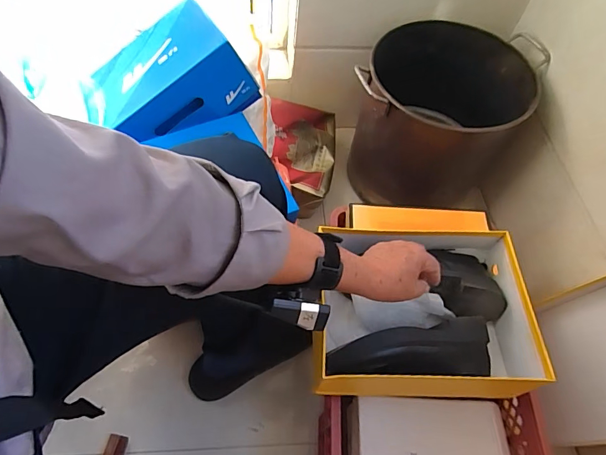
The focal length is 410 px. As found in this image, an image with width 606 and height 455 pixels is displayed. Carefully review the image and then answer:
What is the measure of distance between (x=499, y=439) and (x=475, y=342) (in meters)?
0.231

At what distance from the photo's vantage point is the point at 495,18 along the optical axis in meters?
0.912

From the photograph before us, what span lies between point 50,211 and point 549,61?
961 mm

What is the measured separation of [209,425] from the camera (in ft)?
2.440

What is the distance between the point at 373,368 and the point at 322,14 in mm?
754

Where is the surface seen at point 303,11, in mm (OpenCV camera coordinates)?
(0, -474, 900)

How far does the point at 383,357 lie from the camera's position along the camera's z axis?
54.3 centimetres

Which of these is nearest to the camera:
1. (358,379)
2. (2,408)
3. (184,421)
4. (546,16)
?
(2,408)

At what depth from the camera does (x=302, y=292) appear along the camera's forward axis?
1.401 ft

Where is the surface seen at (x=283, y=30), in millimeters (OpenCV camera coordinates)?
(-52, -510, 1061)

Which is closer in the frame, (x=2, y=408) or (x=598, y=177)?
(x=2, y=408)

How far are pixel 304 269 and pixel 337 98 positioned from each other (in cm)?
72.6

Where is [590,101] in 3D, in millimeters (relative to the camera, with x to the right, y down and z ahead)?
(521, -230, 777)

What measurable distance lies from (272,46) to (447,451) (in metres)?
0.966

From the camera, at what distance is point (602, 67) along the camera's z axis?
0.745 m

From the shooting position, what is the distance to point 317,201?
91.2 cm

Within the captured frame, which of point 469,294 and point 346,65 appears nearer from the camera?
point 469,294

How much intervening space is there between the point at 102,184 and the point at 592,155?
0.829 meters

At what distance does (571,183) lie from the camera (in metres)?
0.814

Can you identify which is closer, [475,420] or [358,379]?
[358,379]

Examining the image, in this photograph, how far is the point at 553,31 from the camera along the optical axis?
0.844 metres

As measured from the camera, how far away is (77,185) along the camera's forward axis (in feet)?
0.736

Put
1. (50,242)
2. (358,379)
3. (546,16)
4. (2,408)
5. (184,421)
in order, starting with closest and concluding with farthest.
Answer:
(50,242) < (2,408) < (358,379) < (184,421) < (546,16)
